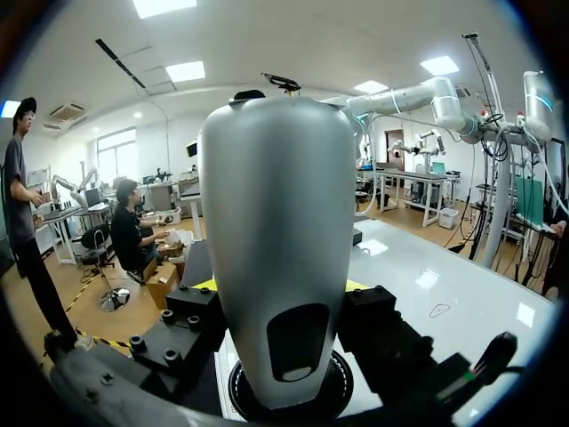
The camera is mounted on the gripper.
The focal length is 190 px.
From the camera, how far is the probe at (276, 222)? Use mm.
Roughly 58 mm.
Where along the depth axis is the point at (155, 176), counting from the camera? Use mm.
Around 3581 mm.
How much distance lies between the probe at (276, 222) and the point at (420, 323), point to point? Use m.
Around 0.304 m, point to point.
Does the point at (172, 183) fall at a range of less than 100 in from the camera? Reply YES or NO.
NO
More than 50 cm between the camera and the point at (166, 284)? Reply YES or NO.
YES
